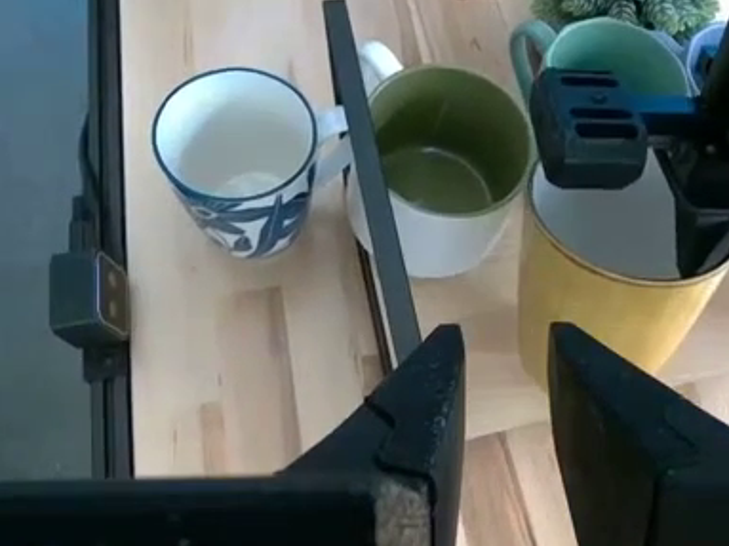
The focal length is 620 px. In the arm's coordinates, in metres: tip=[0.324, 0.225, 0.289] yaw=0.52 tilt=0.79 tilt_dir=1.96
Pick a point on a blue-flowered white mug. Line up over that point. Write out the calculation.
Blue-flowered white mug: at (236, 158)
Going straight down, the gripper lands at: (406, 472)
Offset right in the image ≈ -0.117 m
Offset up in the image ≈ 0.184 m
Image right, in the arm's axes = (cos(yaw), sin(yaw)) = (cos(0.52), sin(0.52)) = (0.868, 0.497)
Image up, in the arm's axes = (-sin(yaw), cos(yaw)) = (-0.497, 0.868)
Move = offset right × image right + offset up × image up = -0.117 × (0.868, 0.497) + 0.184 × (-0.497, 0.868) = (-0.193, 0.102) m
Target = tip + move = (0.324, 0.225) + (-0.193, 0.102) = (0.131, 0.327) m
Length of the move = √((-0.193)² + 0.102²) = 0.218 m
Lined up before moving (within 0.02 m)? 0.218 ≥ 0.02, so no
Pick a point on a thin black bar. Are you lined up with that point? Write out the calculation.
Thin black bar: at (374, 234)
Going straight down, the gripper lands at: (406, 472)
Offset right in the image ≈ -0.026 m
Offset up in the image ≈ 0.077 m
Image right, in the arm's axes = (cos(yaw), sin(yaw)) = (cos(0.52), sin(0.52)) = (0.868, 0.497)
Image up, in the arm's axes = (-sin(yaw), cos(yaw)) = (-0.497, 0.868)
Move = offset right × image right + offset up × image up = -0.026 × (0.868, 0.497) + 0.077 × (-0.497, 0.868) = (-0.061, 0.054) m
Target = tip + move = (0.324, 0.225) + (-0.061, 0.054) = (0.263, 0.279) m
Length of the move = √((-0.061)² + 0.054²) = 0.081 m
Lined up (within 0.02 m)? 0.081 ≥ 0.02, so no
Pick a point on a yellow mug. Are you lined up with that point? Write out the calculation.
Yellow mug: at (621, 290)
Going straight down, the gripper lands at: (406, 472)
Offset right in the image ≈ 0.073 m
Offset up in the image ≈ 0.057 m
Image right, in the arm's axes = (cos(yaw), sin(yaw)) = (cos(0.52), sin(0.52)) = (0.868, 0.497)
Image up, in the arm's axes = (-sin(yaw), cos(yaw)) = (-0.497, 0.868)
Move = offset right × image right + offset up × image up = 0.073 × (0.868, 0.497) + 0.057 × (-0.497, 0.868) = (0.035, 0.086) m
Target = tip + move = (0.324, 0.225) + (0.035, 0.086) = (0.359, 0.311) m
Length of the move = √(0.035² + 0.086²) = 0.093 m
Lined up (within 0.02 m)? 0.093 ≥ 0.02, so no
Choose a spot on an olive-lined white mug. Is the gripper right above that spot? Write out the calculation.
Olive-lined white mug: at (440, 168)
Going straight down, the gripper lands at: (406, 472)
Offset right in the image ≈ 0.014 m
Offset up in the image ≈ 0.186 m
Image right, in the arm's axes = (cos(yaw), sin(yaw)) = (cos(0.52), sin(0.52)) = (0.868, 0.497)
Image up, in the arm's axes = (-sin(yaw), cos(yaw)) = (-0.497, 0.868)
Move = offset right × image right + offset up × image up = 0.014 × (0.868, 0.497) + 0.186 × (-0.497, 0.868) = (-0.080, 0.168) m
Target = tip + move = (0.324, 0.225) + (-0.080, 0.168) = (0.244, 0.393) m
Length of the move = √((-0.080)² + 0.168²) = 0.186 m
Lined up (within 0.02 m)? 0.186 ≥ 0.02, so no
